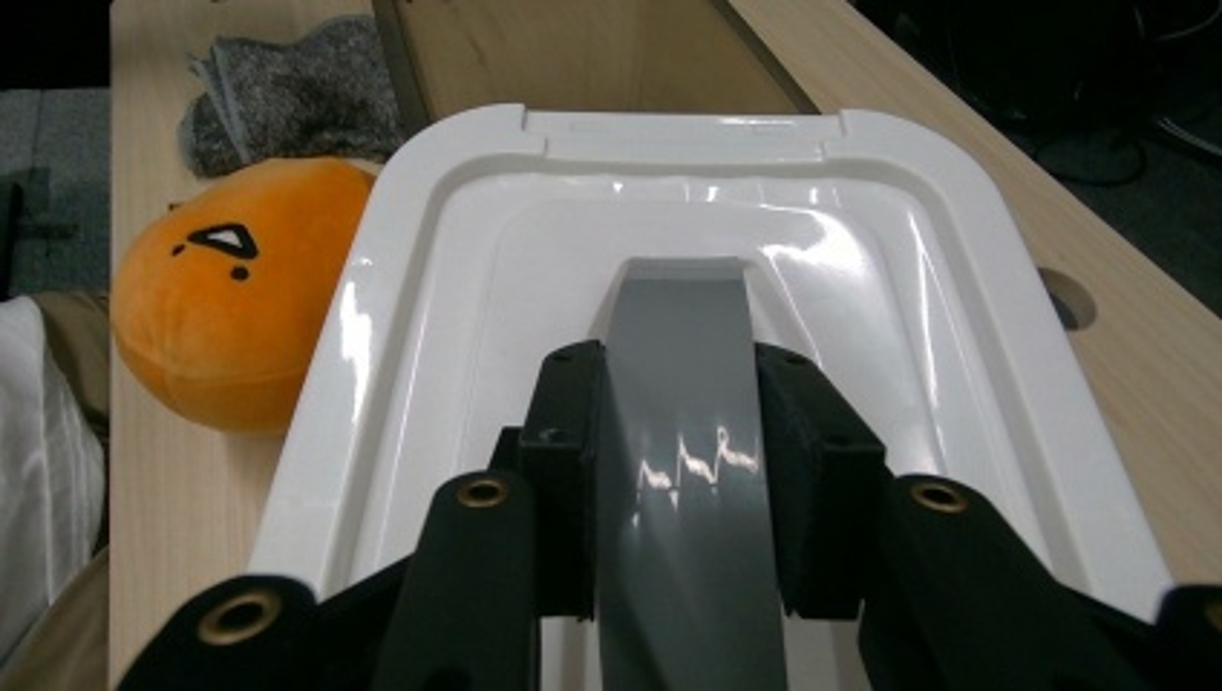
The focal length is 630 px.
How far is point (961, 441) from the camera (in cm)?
12.8
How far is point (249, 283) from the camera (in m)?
0.234
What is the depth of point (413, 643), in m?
0.050
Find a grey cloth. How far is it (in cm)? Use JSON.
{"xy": [295, 102], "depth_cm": 39.4}
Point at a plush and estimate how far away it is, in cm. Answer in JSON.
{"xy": [226, 274], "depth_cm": 23.3}
